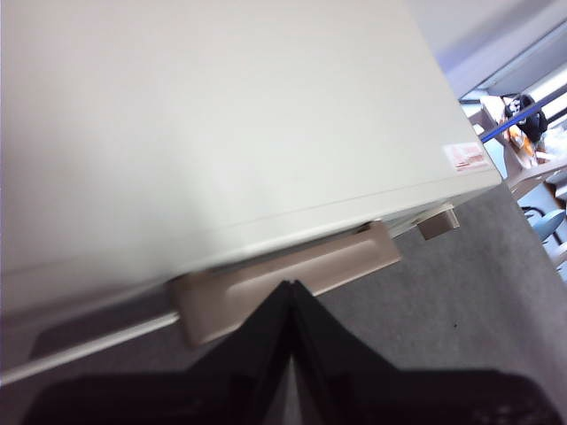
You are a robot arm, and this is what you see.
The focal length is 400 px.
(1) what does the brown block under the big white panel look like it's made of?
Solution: Wood, by the look of it
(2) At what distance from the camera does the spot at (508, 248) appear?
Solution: approx. 0.69 metres
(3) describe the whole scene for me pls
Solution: A large white panel or box fills the upper part of the view, with brown blocks beneath it on a dark grey surface. A pale rod comes in from the left, and the dark gripper is at the bottom edge. Some blurry clutter and blue items show in the background at the right.
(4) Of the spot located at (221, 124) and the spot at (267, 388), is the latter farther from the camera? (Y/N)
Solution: N
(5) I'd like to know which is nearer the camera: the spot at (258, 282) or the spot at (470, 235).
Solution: the spot at (258, 282)
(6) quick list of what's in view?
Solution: White panel, brown blocks, pale rod, grey surface, dark gripper, background clutter
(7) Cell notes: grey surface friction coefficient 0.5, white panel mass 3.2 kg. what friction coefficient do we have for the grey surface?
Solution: The grey surface's friction coefficient is 0.5.
